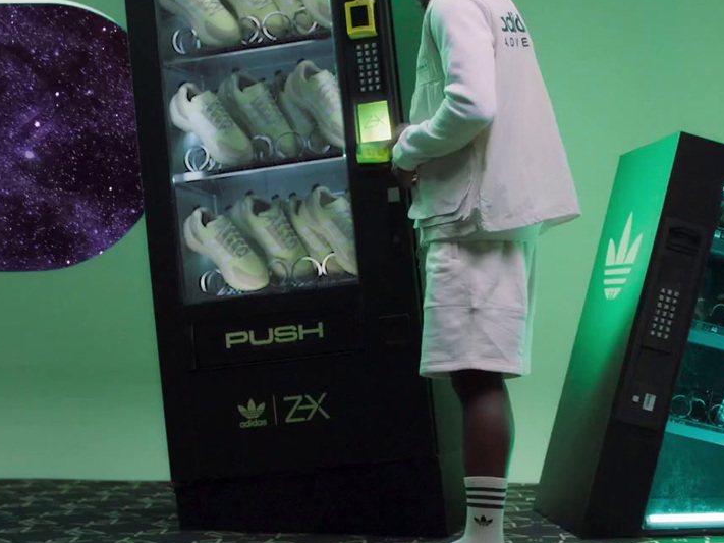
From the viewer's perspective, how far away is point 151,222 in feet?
14.3

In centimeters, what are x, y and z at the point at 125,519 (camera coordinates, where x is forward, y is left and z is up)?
(466, 83, -88)

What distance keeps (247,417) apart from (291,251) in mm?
582

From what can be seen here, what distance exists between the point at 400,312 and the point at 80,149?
7.73 feet

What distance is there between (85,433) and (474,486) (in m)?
2.91

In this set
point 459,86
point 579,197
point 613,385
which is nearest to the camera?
point 459,86

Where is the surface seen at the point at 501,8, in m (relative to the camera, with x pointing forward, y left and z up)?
(3.41, -0.39, 0.73)

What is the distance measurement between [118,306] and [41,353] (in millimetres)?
401

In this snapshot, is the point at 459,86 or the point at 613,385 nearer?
the point at 459,86

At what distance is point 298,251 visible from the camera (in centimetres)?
437

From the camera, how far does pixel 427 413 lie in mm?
4010

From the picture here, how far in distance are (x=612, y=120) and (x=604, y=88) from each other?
0.49 ft

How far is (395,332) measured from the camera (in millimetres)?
4061

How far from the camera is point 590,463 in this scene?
13.1 ft

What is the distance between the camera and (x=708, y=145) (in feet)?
12.8

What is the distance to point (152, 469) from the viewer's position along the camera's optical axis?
5777 millimetres

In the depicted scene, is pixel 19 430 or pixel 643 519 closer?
pixel 643 519

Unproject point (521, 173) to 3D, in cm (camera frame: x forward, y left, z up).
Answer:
(334, -43, 27)

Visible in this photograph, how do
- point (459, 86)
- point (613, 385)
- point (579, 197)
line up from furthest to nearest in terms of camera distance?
point (579, 197) > point (613, 385) > point (459, 86)

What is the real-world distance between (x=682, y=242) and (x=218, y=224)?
5.27 ft

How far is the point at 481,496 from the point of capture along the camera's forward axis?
10.9 ft

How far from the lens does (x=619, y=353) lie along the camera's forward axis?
3978mm

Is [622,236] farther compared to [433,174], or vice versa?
[622,236]
